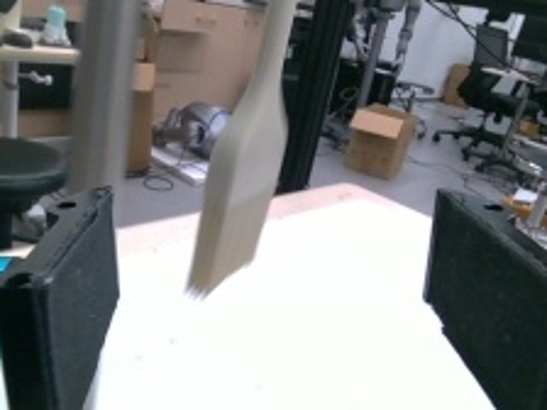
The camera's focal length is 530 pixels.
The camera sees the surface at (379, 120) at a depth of 317.3 centimetres.
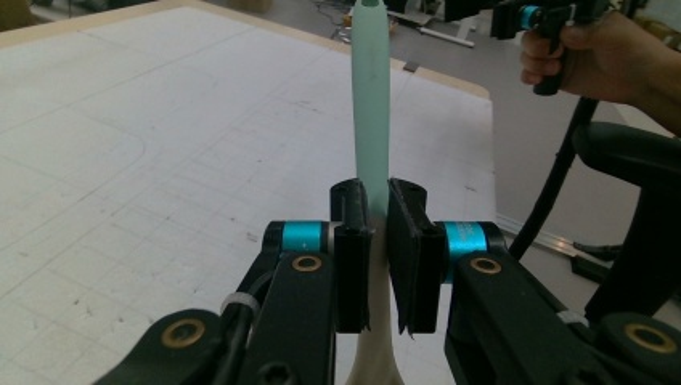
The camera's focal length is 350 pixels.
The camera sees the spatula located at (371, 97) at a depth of 11.1 centimetres.
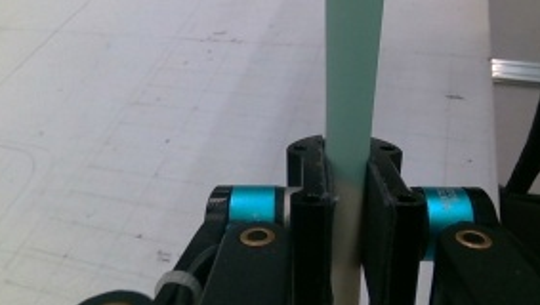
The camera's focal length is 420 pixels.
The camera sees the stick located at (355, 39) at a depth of 7.9 centimetres.
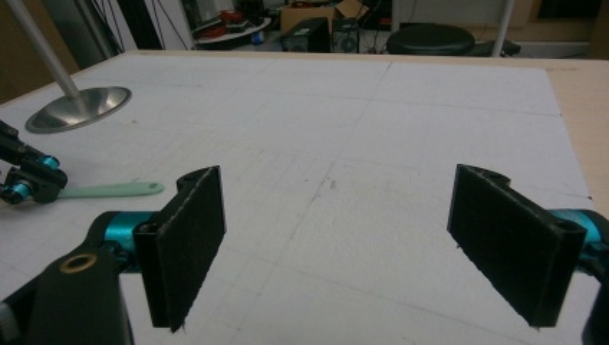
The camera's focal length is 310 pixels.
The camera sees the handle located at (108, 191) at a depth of 29.6 centimetres.
